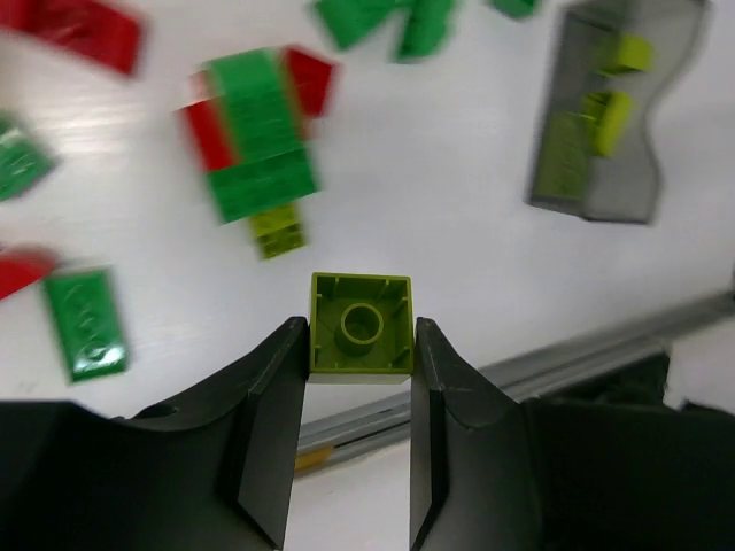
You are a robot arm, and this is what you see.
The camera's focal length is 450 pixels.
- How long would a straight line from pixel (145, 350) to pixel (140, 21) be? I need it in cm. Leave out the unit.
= 18.7
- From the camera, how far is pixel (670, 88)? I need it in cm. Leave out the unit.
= 41.6
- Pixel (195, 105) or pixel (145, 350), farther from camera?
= pixel (145, 350)
